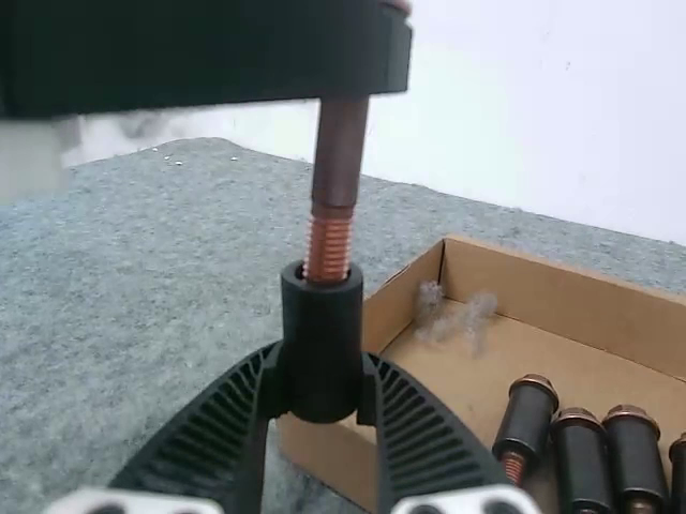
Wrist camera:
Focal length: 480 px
1. Can you estimate how far the spot at pixel (520, 40) is from the sleeve at (322, 342) (mm)? No need to be exact.
403 mm.
2. In this picture, how far from the camera is the sleeve at (322, 342) (mm)? No need to be exact.
107 mm.
3. How far away from the viewer does the spot at pixel (512, 99) sit (mm)? No need to be exact.
440 mm.
